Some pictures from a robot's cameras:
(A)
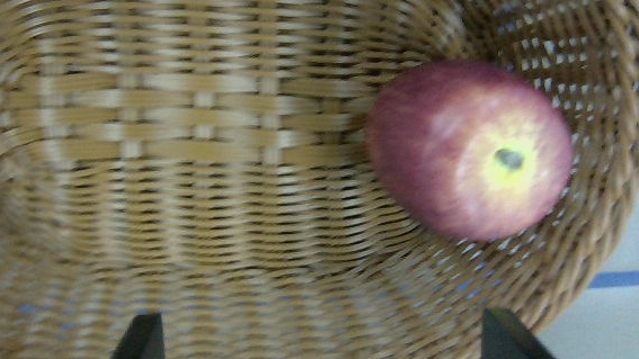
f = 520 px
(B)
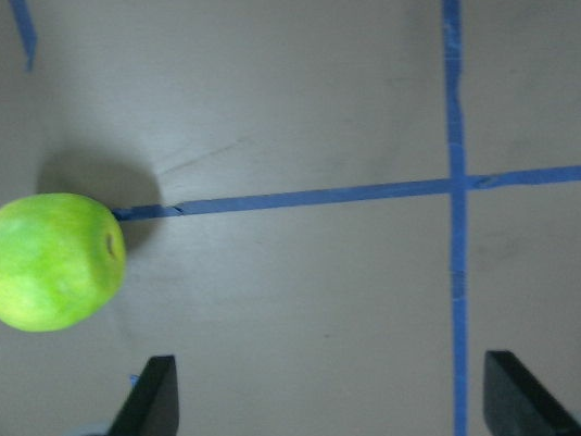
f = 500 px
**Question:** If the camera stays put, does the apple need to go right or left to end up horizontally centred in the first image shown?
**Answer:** left

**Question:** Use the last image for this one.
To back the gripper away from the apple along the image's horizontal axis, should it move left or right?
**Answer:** right

